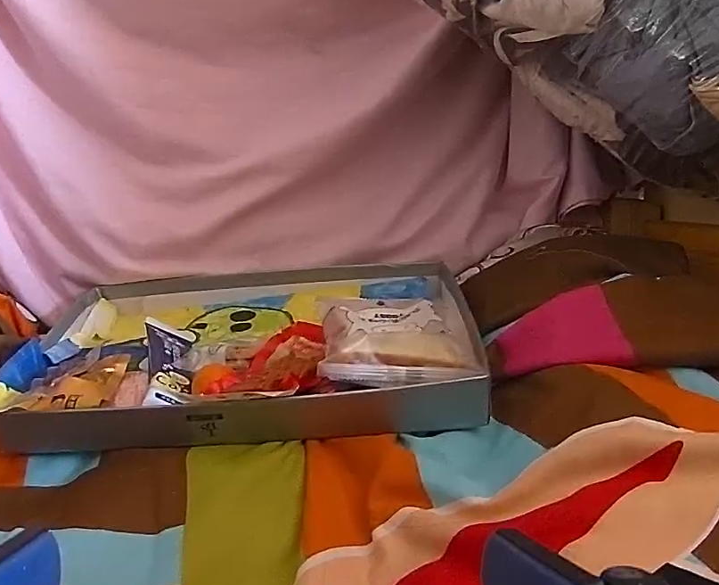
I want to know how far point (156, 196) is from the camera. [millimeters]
647 millimeters
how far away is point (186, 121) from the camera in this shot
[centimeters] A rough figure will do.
66 centimeters
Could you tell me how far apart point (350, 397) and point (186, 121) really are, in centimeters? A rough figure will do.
39 centimeters
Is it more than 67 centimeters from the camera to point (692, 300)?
nope
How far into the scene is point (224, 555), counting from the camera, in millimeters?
345 millimeters
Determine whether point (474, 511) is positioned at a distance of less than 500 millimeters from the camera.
yep
